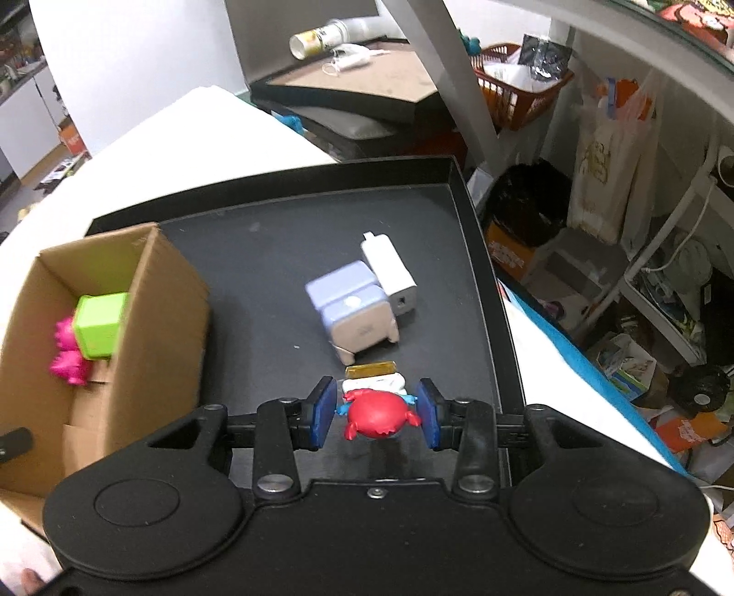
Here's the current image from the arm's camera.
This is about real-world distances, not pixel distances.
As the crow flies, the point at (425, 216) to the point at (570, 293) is 70 cm.
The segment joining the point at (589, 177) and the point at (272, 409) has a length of 55 cm.
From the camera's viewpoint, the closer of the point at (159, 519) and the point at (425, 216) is the point at (159, 519).
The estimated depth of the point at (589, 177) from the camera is 44 cm.
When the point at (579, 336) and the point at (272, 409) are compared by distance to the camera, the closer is the point at (272, 409).
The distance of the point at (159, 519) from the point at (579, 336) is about 80 cm.
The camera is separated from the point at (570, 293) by 82 cm.
